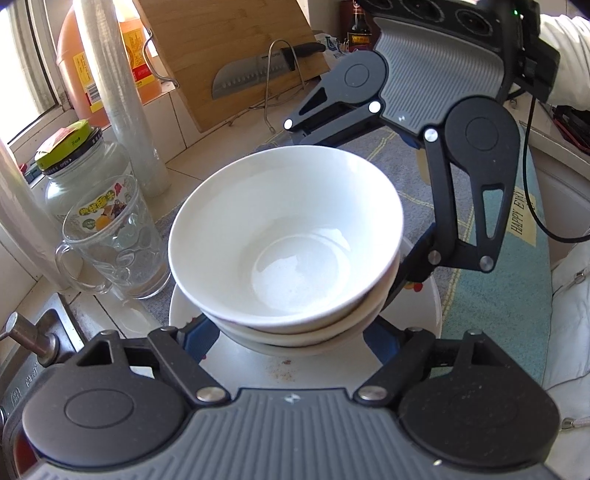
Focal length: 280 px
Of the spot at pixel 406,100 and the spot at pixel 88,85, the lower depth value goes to the spot at pixel 406,100.
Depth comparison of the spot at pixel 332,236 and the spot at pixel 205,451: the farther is the spot at pixel 332,236.
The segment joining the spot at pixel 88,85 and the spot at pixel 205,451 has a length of 43.1 centimetres.
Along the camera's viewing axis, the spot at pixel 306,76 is 47.4 centimetres out.
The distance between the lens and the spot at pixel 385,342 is 10.6 centimetres.
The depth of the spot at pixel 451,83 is 10.4 centimetres.
